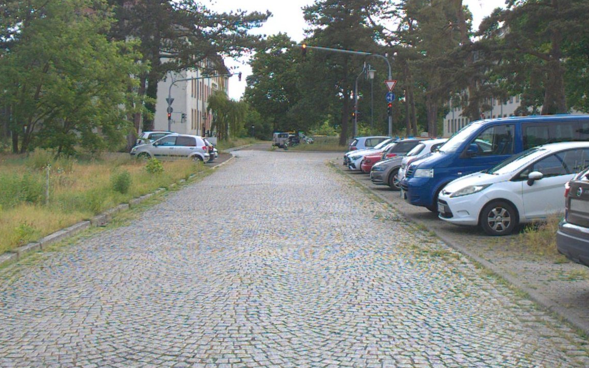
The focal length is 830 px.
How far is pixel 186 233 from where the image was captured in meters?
13.5

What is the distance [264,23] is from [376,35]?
19.5m

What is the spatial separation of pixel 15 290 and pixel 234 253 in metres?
3.25

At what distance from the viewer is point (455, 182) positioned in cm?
1494

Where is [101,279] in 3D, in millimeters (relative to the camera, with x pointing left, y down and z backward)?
(2117, 1000, -9151)

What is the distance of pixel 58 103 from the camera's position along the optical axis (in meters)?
36.1

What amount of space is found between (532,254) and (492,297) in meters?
3.26

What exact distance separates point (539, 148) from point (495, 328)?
8377 millimetres

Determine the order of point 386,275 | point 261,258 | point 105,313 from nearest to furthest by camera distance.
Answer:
point 105,313 → point 386,275 → point 261,258

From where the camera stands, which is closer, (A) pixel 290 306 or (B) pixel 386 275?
(A) pixel 290 306

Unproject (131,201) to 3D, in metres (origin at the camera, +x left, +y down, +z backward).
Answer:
(3.77, 0.38, -19.24)

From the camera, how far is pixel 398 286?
28.7 ft

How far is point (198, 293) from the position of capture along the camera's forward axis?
8167 mm

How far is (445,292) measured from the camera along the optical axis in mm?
8567

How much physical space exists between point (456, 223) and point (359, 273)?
17.3ft

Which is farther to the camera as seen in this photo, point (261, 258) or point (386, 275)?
point (261, 258)

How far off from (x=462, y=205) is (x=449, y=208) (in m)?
0.39

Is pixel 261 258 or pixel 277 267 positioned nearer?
pixel 277 267

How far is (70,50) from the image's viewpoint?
1419 inches

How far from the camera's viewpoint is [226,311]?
743cm

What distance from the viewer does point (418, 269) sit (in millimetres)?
10050

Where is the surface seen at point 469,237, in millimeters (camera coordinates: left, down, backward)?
(-2874, 830, -13685)

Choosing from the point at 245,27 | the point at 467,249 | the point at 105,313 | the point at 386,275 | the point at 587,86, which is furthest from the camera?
the point at 245,27
